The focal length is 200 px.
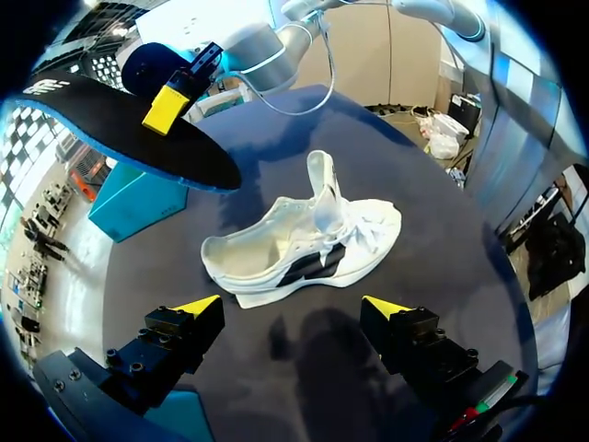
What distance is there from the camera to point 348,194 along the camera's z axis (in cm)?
37.0

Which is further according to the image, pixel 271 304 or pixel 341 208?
pixel 271 304

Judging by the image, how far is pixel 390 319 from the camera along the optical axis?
7.5cm

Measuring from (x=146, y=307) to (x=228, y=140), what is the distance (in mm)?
556

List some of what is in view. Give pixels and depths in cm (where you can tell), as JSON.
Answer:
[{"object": "insole", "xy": [110, 128]}, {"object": "shoe", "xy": [304, 246], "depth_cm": 20.5}]

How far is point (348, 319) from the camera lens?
0.244 meters

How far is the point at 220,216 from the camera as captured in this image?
1.297 feet

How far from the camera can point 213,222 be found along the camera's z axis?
0.390 m

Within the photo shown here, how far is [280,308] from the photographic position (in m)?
0.269

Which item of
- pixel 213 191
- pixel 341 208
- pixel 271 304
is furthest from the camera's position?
pixel 271 304

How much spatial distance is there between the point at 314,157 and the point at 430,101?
318.5cm

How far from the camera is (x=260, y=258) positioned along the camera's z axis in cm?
26.4

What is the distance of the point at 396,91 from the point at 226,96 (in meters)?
2.097

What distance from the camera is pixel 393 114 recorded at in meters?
2.056

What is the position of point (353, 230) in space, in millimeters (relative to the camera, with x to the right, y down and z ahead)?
(74, 6, 229)

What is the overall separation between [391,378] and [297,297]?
0.626ft

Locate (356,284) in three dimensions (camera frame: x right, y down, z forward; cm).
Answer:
(9.5, 8.7, 27.1)
